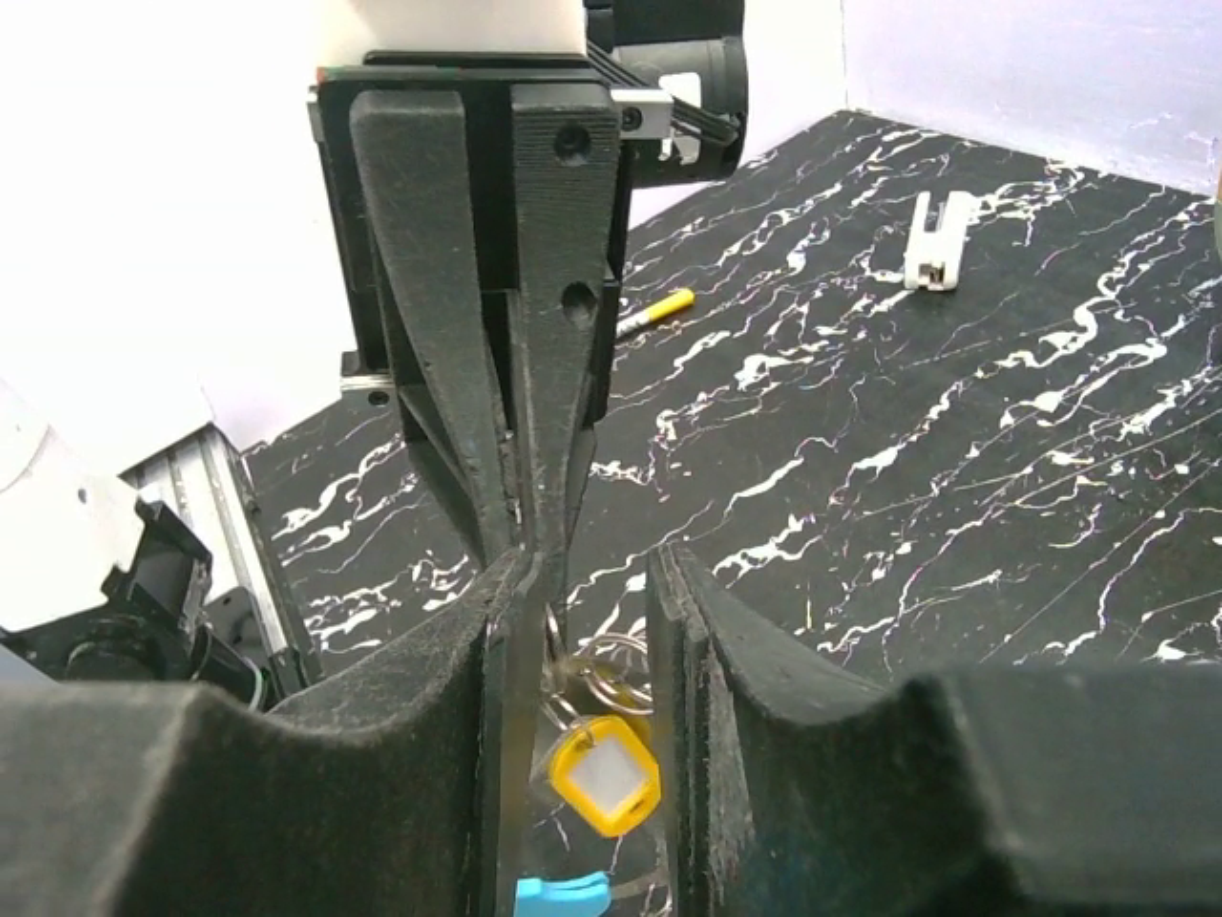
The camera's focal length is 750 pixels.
**Question:** Should the camera pan left to bring the white clip to the centre of the shot? Format: JSON
**Answer:** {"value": "no"}

**Question:** If one sentence says the white clip is not left of centre and another says the white clip is not right of centre, which sentence is wrong, the second or the first? Format: JSON
**Answer:** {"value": "the second"}

